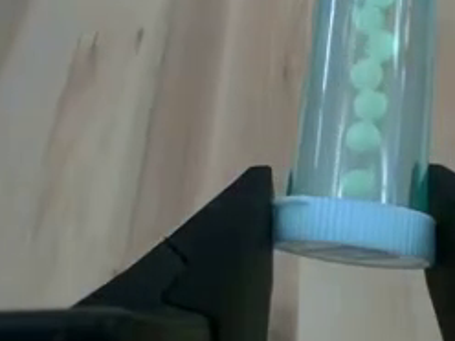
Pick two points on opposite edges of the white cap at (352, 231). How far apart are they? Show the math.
Real size ≈ 2.4 cm
Opposite edges: (276, 223), (434, 240)
Size in the image = √((434 − 276)² + (240 − 223)²) = 159 px
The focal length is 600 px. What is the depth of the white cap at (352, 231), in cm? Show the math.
Distance = focal length × real size ÷ size in the image = 600 × 2.4 ÷ 159 = 9.1 cm
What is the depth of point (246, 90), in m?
0.293
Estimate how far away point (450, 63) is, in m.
0.278
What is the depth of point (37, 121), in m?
0.308
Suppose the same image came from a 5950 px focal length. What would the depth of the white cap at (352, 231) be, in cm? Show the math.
Distance = focal length × real size ÷ size in the image = 5950 × 2.4 ÷ 159 = 89.8 cm
